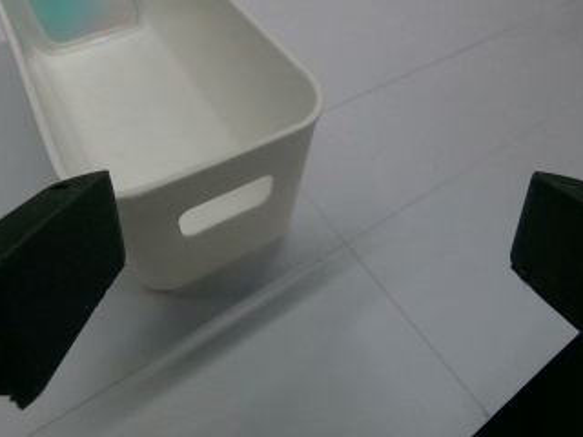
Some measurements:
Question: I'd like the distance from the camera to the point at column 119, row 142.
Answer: 25.0 centimeters

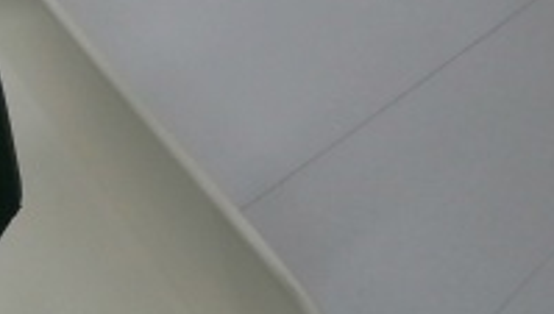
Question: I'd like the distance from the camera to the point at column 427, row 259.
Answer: 23.6 centimeters

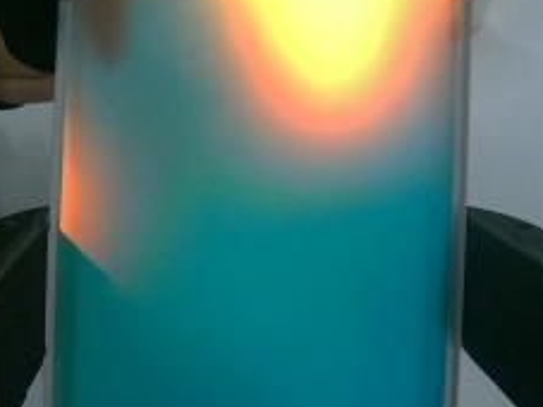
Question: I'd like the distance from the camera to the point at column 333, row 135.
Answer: 8.6 centimeters

